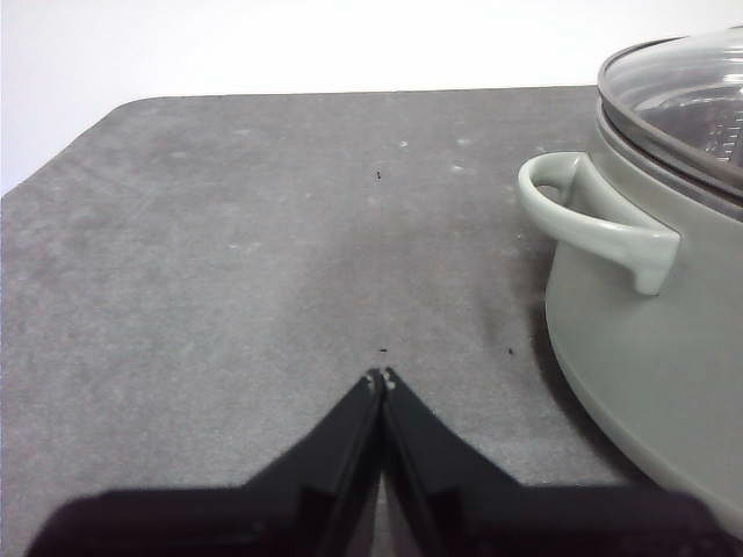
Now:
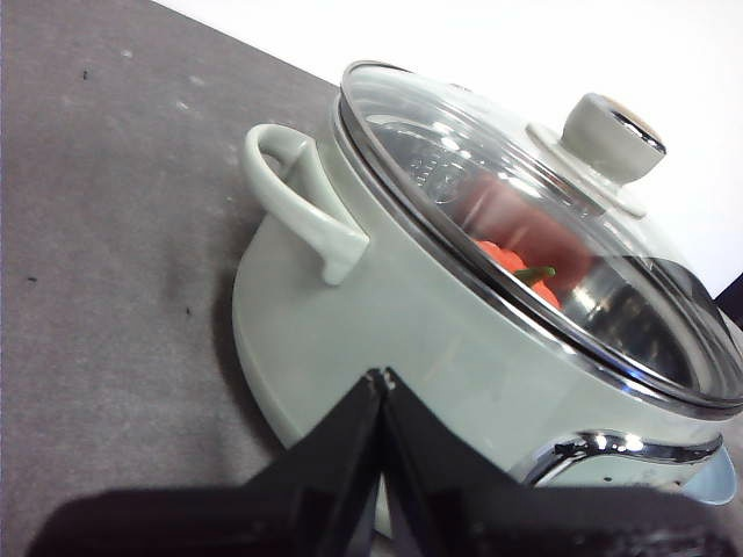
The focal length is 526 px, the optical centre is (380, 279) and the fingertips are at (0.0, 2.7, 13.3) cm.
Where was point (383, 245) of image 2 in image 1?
[699, 236]
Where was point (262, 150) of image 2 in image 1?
[537, 183]
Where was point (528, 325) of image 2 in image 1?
out of view
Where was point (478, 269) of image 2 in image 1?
out of view
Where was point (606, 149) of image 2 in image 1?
out of view
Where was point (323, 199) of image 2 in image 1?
[613, 209]
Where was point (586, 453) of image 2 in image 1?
out of view
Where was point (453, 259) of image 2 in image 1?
out of view
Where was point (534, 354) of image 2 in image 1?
out of view
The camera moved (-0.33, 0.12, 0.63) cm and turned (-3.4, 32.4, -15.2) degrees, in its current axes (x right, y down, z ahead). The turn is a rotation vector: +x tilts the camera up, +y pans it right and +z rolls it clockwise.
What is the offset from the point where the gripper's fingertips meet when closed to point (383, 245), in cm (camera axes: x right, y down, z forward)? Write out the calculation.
In image 1: (699, 236)
Lens distortion: small
With the camera's turn undone = (699, 236) rotated by (3.4, -32.4, 15.2) degrees = (376, 249)
Parallax in x = 376 - 383 = -7 px, too small to triangulate
Depth ≈ 18.6 cm
Right of the camera = (x - centre x) × depth / focal length = (383 - 380) × 18.6 / 526 = 0.1 cm
Down from the camera = (y - centre y) × depth / focal length = (245 - 279) × 18.6 / 526 = -1.2 cm
From the fingertips = (right, down, depth) - fingertips = (0.1, -1.2, 18.6) - (0.0, 2.7, 13.3) = (0.1, -3.9, 5.3) cm
Is that point where the fingertips would close? no
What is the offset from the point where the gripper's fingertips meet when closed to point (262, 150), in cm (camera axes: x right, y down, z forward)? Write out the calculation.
In image 1: (537, 183)
Lens distortion: small
With the camera's turn undone = (537, 183) rotated by (3.4, -32.4, 15.2) degrees = (259, 156)
Parallax in y = 156 - 150 = 6 px, too small to triangulate
Depth ≈ 21.3 cm
Right of the camera = (x - centre x) × depth / focal length = (262 - 380) × 21.3 / 526 = -4.8 cm
Down from the camera = (y - centre y) × depth / focal length = (150 - 279) × 21.3 / 526 = -5.2 cm
From the fingertips = (right, down, depth) - fingertips = (-4.8, -5.2, 21.3) - (0.0, 2.7, 13.3) = (-4.8, -7.9, 8.0) cm
Is that point where the fingertips would close? no
